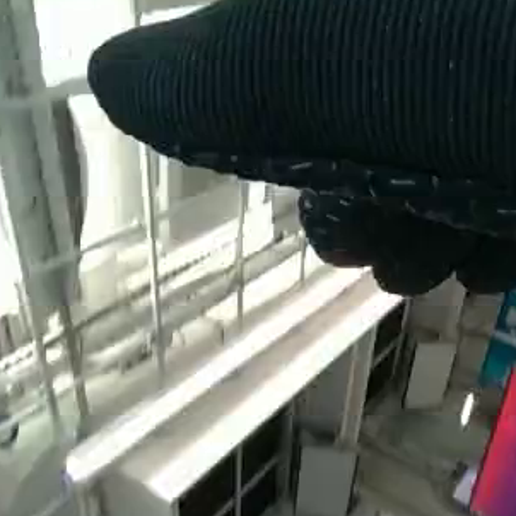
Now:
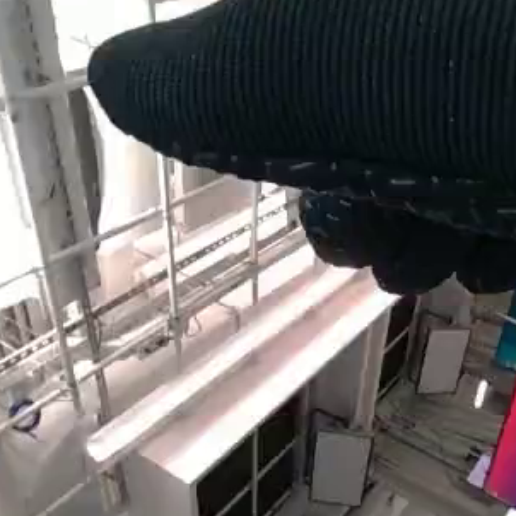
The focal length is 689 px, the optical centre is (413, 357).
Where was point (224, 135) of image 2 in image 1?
on the gripper
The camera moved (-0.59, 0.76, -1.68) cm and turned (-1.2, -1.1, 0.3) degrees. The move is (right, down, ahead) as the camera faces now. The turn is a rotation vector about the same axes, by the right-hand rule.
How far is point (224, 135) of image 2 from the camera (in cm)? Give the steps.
Match in image 1: it moves with the camera, so can't triangulate
Estimated depth ≈ 8.7 cm
